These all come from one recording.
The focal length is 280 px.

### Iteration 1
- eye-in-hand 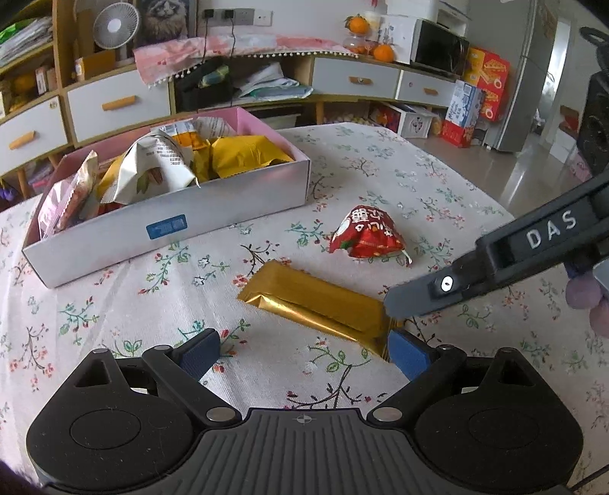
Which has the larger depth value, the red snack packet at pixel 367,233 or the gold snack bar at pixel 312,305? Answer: the red snack packet
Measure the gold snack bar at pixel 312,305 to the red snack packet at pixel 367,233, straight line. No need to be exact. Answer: 7 centimeters
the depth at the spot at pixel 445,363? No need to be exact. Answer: 8 centimeters

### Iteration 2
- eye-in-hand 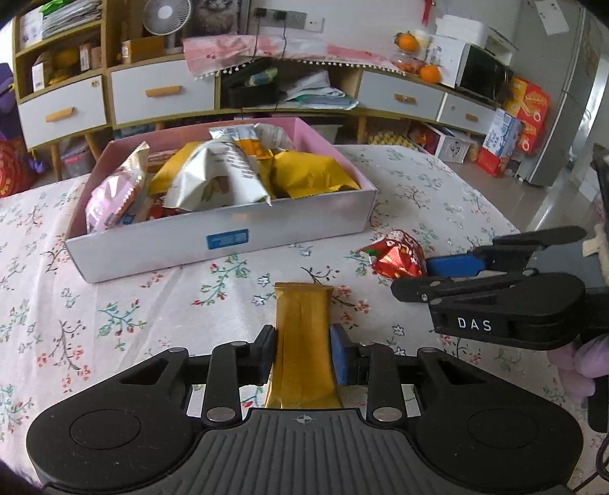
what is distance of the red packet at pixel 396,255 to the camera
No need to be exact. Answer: 20 centimeters
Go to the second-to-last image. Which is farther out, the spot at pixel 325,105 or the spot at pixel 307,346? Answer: the spot at pixel 325,105

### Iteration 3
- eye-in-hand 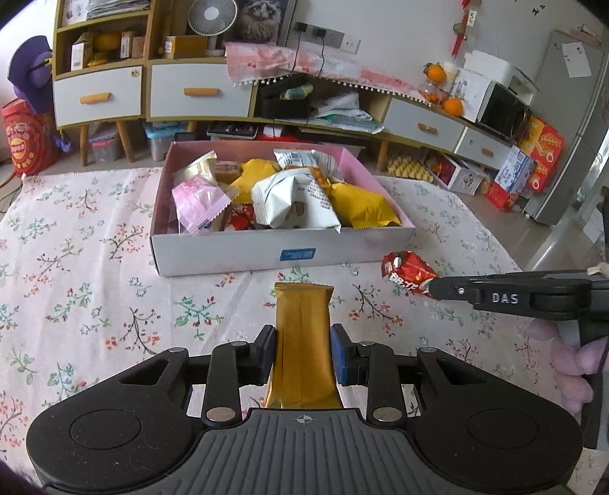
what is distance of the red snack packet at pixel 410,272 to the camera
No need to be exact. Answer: 24 centimeters
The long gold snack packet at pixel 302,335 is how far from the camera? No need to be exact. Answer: 15 centimeters
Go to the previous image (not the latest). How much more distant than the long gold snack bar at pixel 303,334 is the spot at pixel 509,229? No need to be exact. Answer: 17 centimeters
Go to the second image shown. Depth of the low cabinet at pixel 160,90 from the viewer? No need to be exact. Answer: 71 centimeters
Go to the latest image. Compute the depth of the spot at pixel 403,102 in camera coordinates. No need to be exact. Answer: 99 centimeters
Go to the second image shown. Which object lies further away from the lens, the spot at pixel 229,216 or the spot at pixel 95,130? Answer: the spot at pixel 95,130
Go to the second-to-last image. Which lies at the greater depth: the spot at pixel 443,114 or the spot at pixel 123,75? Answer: the spot at pixel 443,114
